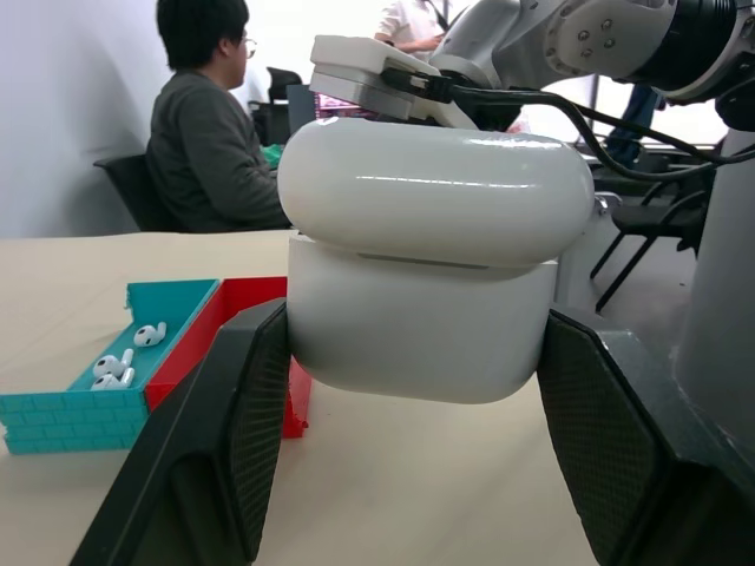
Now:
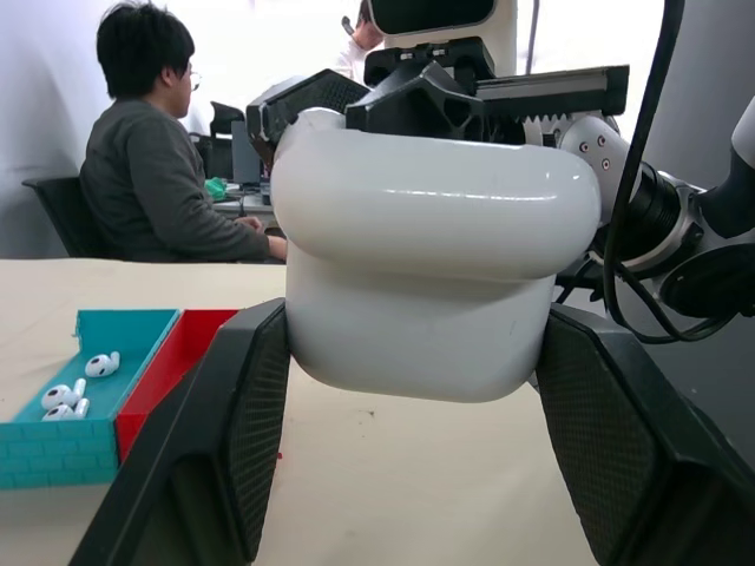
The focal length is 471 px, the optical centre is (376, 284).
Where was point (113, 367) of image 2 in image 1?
[160, 336]
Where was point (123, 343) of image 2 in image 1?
[170, 313]
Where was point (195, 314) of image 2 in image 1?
[234, 282]
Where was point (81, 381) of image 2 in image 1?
[129, 351]
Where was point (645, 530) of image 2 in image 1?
on the gripper
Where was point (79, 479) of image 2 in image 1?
[119, 444]
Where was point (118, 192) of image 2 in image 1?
[177, 167]
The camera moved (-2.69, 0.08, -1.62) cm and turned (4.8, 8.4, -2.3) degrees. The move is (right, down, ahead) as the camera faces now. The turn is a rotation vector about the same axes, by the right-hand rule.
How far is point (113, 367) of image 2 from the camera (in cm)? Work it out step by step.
Match in image 1: (160, 336)
Lens distortion: small
Corrected for the turn = (160, 336) rotated by (-4.8, -8.4, 2.3) degrees = (63, 372)
Disparity in x = 63 - 113 = -50 px
Pixels from centre = 63 - 376 = -313 px
Depth = (focal length * move right - pixels from centre * move ahead) / disparity = (471 * (-2.69) - (-313) * (-1.62)) / (-50) = (-1266.99 - 507.06) / (-50) = -1774.05 / (-50) = 35.5 cm
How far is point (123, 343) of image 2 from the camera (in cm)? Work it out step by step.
Match in image 1: (170, 313)
Lens distortion: small
Corrected for the turn = (170, 313) rotated by (-4.8, -8.4, 2.3) degrees = (77, 346)
Disparity in x = 77 - 123 = -46 px
Pixels from centre = 77 - 376 = -299 px
Depth = (focal length * move right - pixels from centre * move ahead) / disparity = (471 * (-2.69) - (-299) * (-1.62)) / (-46) = (-1266.99 - 484.38) / (-46) = -1751.37 / (-46) = 38.1 cm
